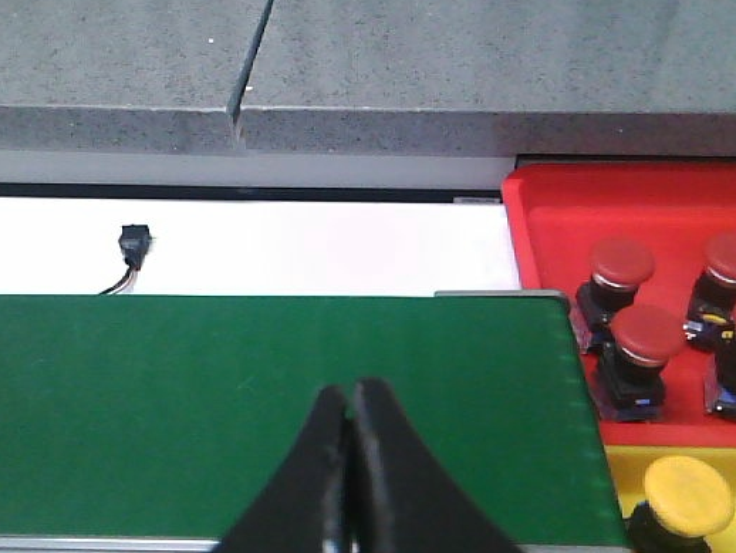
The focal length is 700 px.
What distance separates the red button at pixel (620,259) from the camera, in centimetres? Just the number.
42.2

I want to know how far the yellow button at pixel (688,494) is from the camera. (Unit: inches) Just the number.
12.3

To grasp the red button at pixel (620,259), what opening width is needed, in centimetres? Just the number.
3.6

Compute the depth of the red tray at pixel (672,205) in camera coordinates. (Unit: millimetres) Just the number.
562

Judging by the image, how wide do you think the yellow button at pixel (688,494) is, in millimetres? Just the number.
37

